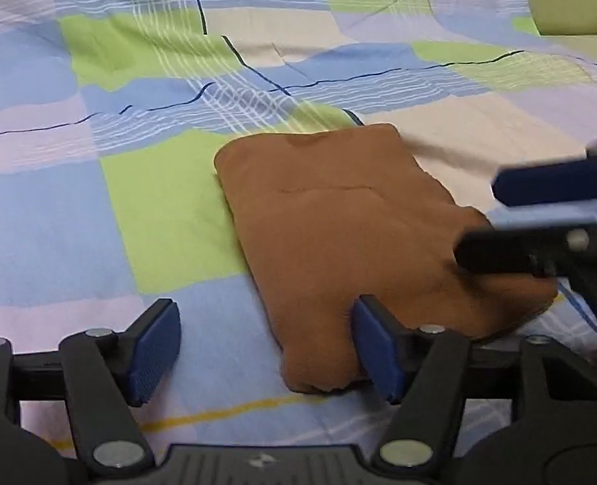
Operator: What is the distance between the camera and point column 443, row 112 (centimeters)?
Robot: The depth is 34.5 cm.
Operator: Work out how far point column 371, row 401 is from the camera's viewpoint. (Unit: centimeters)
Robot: Close to 15.1 cm.
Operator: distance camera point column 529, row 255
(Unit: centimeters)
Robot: Close to 15.4 cm.
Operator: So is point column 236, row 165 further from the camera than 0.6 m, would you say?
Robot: No.
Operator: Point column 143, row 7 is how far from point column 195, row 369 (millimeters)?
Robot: ~435 mm
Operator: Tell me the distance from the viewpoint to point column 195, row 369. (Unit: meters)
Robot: About 0.155 m.
